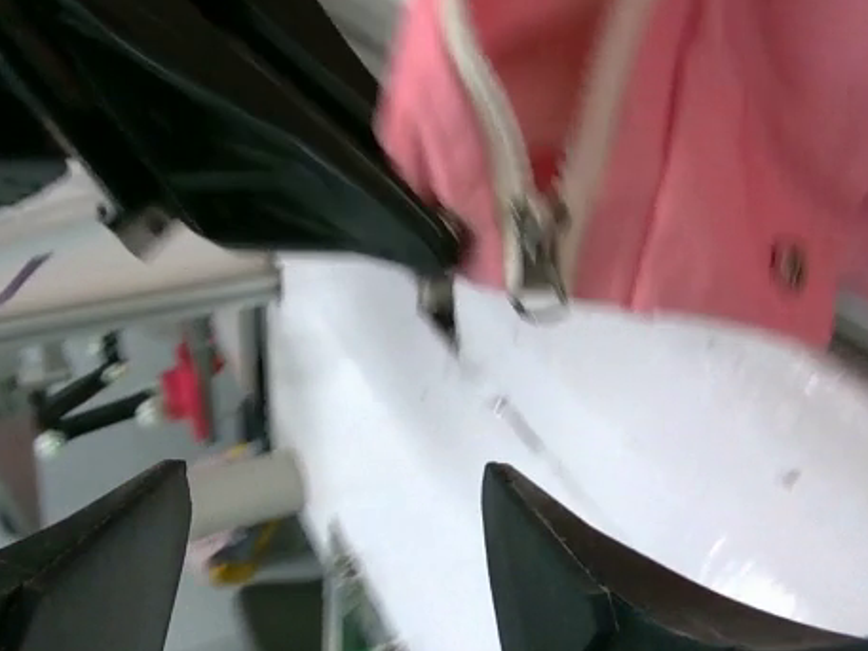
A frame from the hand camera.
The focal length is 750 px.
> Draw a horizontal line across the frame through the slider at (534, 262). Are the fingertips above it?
No
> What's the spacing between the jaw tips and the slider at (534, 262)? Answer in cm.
Roughly 6 cm
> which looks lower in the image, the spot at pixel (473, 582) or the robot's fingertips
The spot at pixel (473, 582)
